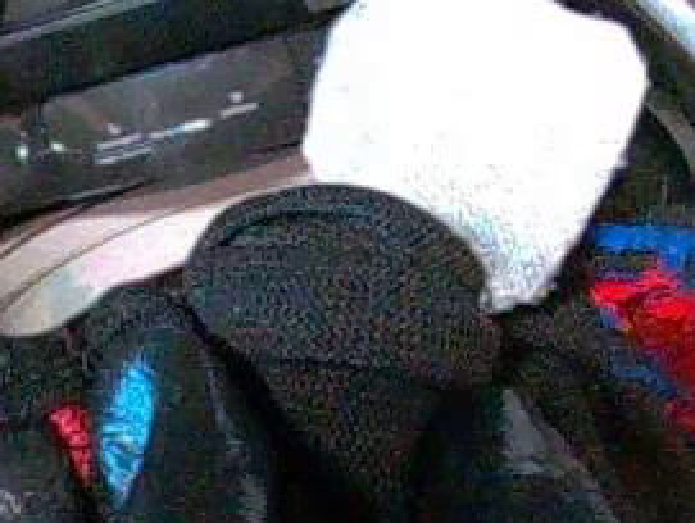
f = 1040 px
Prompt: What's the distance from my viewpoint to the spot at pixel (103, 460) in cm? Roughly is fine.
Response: Approx. 9 cm.

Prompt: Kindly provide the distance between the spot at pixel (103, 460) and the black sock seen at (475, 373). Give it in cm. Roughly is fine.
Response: Approx. 3 cm.

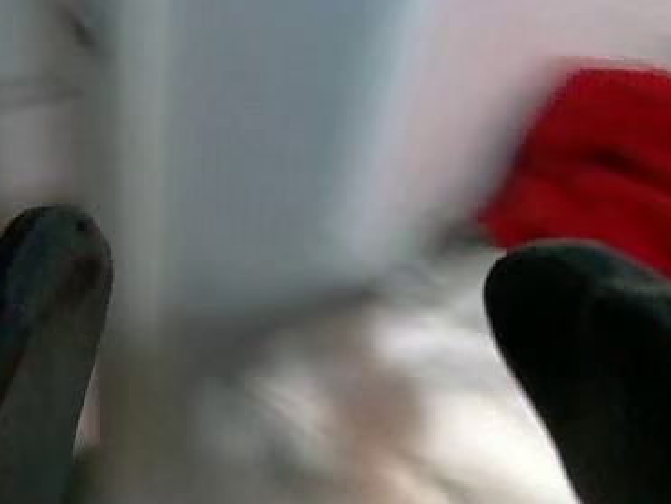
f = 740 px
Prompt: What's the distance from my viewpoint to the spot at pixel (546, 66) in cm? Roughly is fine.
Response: Approx. 29 cm.

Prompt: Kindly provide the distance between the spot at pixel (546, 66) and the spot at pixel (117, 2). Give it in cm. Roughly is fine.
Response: Approx. 18 cm.

